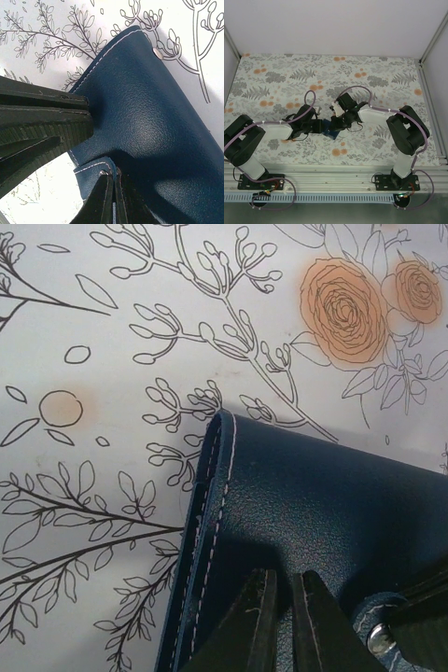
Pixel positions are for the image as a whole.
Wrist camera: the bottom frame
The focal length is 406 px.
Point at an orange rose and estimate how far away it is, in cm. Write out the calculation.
Pixel: (344, 299)
Endpoints: (319, 258), (370, 361)
Size in the image = √((370 - 319)² + (361 - 258)²) = 115 px
True size ≈ 3.9 cm
Depth = focal length · true size / size in the image = 406 · 3.9 / 115 = 13.8 cm
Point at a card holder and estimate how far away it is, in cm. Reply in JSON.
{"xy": [328, 504], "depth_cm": 10.8}
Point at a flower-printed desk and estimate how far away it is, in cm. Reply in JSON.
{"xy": [67, 336], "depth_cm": 9.7}
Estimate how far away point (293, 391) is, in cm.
12.6
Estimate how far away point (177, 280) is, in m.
0.112
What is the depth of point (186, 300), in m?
0.112
